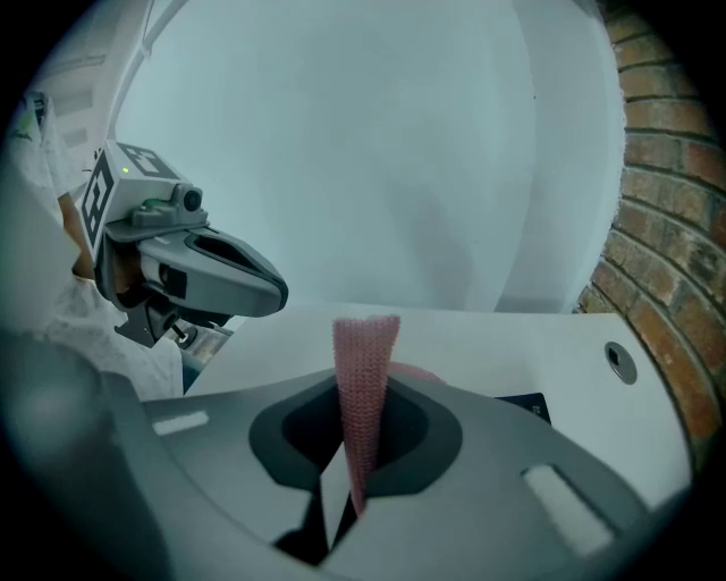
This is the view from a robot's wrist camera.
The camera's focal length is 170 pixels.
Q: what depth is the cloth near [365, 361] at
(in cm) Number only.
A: 7.6
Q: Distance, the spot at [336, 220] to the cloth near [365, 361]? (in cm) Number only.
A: 41.7
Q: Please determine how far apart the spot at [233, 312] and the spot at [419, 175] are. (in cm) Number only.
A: 38.8
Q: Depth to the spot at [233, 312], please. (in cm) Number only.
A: 8.8
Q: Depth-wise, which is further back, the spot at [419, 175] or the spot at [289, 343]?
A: spot at [419, 175]
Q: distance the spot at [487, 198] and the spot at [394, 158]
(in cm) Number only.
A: 20.8
